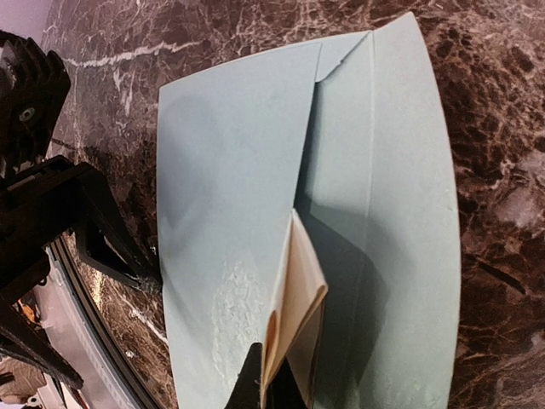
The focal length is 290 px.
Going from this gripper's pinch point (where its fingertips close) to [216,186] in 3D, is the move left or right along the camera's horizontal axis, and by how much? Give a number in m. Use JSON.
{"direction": "left", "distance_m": 0.020}

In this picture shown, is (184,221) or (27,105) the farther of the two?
(184,221)

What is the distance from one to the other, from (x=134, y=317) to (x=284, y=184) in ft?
0.524

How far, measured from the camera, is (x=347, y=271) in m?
0.084

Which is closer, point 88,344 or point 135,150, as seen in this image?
point 135,150

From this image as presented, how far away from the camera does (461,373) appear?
6.6 cm

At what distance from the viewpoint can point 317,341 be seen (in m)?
0.088

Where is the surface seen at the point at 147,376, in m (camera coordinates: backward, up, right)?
(-0.191, -0.135, -0.092)

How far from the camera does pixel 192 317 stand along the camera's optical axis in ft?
0.447

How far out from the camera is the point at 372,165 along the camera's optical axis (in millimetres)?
78

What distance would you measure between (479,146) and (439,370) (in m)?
0.065

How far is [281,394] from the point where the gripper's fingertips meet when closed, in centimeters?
3.2

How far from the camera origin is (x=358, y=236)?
3.20 inches

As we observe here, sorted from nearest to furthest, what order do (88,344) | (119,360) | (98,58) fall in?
(98,58) < (119,360) < (88,344)

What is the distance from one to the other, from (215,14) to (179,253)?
0.372 ft

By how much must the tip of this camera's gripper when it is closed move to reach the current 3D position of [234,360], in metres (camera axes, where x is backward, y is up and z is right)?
(-0.026, -0.019, -0.014)

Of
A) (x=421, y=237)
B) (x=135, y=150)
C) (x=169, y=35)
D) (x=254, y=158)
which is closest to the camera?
(x=421, y=237)

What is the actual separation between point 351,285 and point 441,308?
28 millimetres

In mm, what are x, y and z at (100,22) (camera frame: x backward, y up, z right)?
(-191, 158, -142)

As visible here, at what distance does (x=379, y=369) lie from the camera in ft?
0.253

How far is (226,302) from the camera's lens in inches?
4.65

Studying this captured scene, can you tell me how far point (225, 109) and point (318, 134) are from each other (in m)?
0.042

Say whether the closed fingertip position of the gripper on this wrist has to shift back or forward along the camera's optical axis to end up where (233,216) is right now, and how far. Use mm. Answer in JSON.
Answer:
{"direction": "forward", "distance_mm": 18}

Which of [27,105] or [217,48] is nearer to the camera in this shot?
[27,105]

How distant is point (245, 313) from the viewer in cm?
11.1

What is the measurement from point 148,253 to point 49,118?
0.301 ft

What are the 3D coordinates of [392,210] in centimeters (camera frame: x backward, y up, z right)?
(-7.5, -0.1, 3.5)
